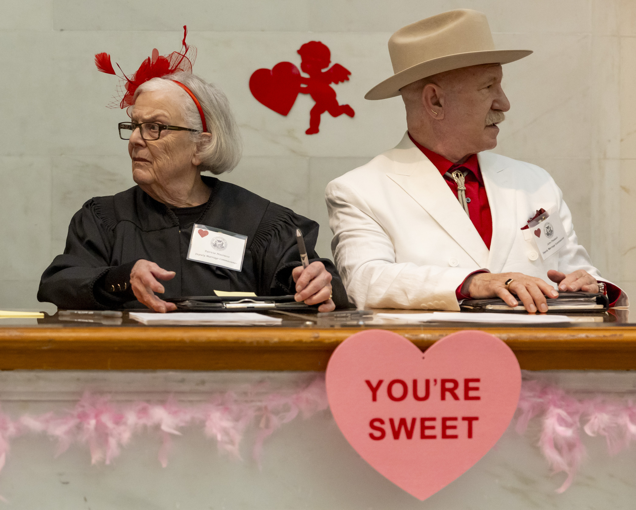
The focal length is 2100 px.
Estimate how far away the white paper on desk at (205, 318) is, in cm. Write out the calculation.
Edge pixels: (130, 318), (281, 319)
Actual size ≈ 22.4 cm
Size in pixels = √((281 - 130)² + (319 - 318)²) = 151 px
Distance = focal length × actual size / size in pixels = 2100 × 22.4 / 151 = 311.5 cm
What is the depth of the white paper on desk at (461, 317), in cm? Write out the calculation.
Edge pixels: (376, 316), (570, 319)
Actual size ≈ 29.3 cm
Size in pixels = √((570 - 376)² + (319 - 316)²) = 194 px
Distance = focal length × actual size / size in pixels = 2100 × 29.3 / 194 = 317.2 cm
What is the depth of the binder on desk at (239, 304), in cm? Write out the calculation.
Edge pixels: (175, 304), (305, 303)
Actual size ≈ 20.4 cm
Size in pixels = √((305 - 175)² + (304 - 303)²) = 130 px
Distance = focal length × actual size / size in pixels = 2100 × 20.4 / 130 = 329.5 cm
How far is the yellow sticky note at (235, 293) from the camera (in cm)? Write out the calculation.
Edge pixels: (214, 293), (257, 295)
Actual size ≈ 6.9 cm
Size in pixels = √((257 - 214)² + (295 - 293)²) = 43 px
Distance = focal length × actual size / size in pixels = 2100 × 6.9 / 43 = 337.0 cm
